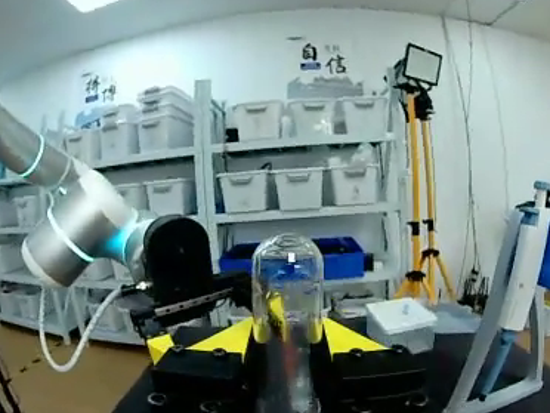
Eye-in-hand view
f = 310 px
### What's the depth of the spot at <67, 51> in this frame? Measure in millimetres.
Around 2340 mm.

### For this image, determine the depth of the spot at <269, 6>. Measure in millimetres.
Estimated at 2229 mm.

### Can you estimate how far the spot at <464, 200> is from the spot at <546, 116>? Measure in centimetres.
145.0 cm or so.

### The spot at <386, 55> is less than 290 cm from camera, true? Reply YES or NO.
YES

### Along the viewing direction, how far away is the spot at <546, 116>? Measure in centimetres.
The spot at <546, 116> sits about 215.6 cm away.

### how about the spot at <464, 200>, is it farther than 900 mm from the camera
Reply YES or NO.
YES

